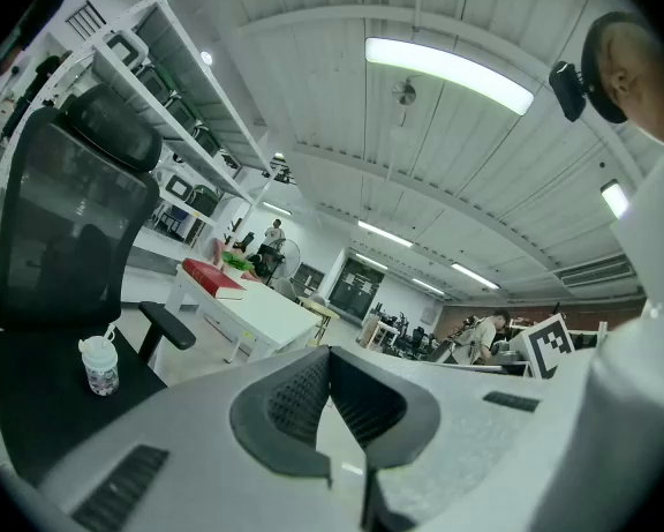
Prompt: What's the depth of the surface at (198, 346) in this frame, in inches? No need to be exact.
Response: 47 inches

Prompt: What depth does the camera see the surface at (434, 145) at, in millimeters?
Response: 1563 millimeters

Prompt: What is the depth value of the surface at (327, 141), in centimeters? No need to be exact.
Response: 227 centimeters

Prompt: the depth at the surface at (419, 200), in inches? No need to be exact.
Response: 101 inches

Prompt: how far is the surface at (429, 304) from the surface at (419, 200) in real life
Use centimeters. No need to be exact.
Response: 384 centimeters

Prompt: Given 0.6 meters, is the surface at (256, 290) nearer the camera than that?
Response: no

